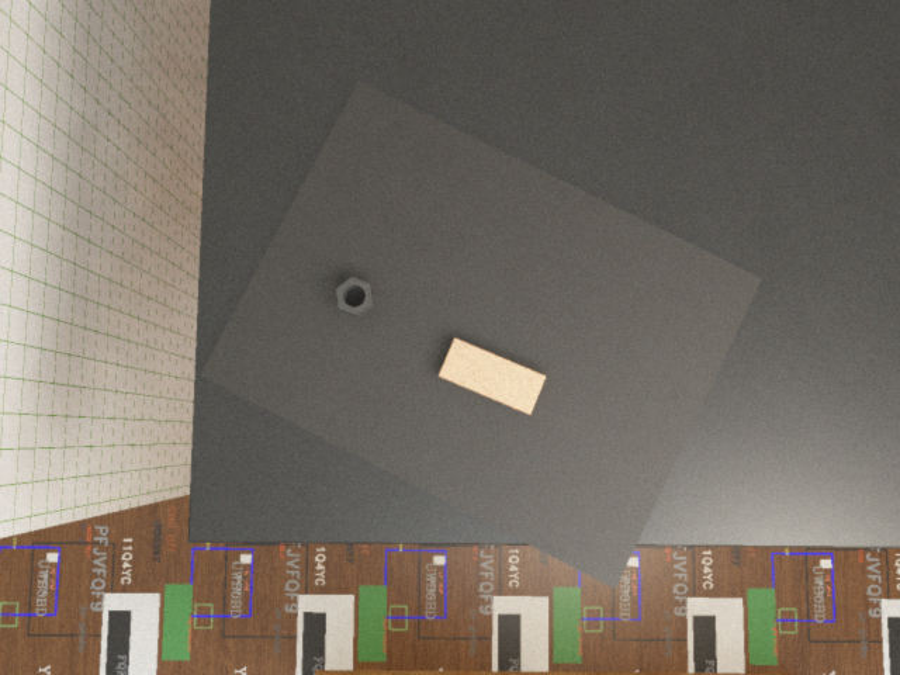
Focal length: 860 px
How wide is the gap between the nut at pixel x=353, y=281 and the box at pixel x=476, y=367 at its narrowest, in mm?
83 mm
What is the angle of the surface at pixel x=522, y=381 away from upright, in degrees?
90°
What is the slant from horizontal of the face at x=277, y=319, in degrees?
0°
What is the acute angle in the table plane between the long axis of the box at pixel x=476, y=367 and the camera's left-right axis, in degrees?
23°
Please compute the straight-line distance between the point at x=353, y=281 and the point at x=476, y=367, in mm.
140 mm
